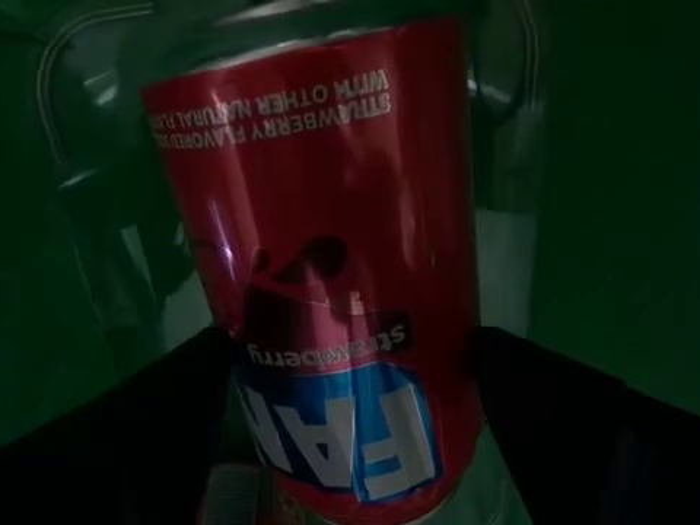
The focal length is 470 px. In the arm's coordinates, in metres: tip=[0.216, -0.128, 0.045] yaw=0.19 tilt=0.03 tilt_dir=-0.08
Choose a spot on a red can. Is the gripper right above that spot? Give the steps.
Red can: at (330, 277)
Going straight down, the gripper lands at: (347, 349)
Error right in the image ~ -0.006 m
Error up in the image ~ 0.023 m
Image right, in the arm's axes = (cos(yaw), sin(yaw)) = (cos(0.19), sin(0.19)) = (0.982, 0.189)
Image up, in the arm's axes = (-sin(yaw), cos(yaw)) = (-0.189, 0.982)
Move = error right * image right + error up * image up = -0.006 * (0.982, 0.189) + 0.023 * (-0.189, 0.982) = (-0.010, 0.021) m
Target = tip + move = (0.216, -0.128) + (-0.010, 0.021) = (0.206, -0.107) m
Distance to move = sqrt((-0.010)**2 + 0.021**2) = 0.023 m
Lined up (within 0.02 m)? 0.023 >= 0.02, so no
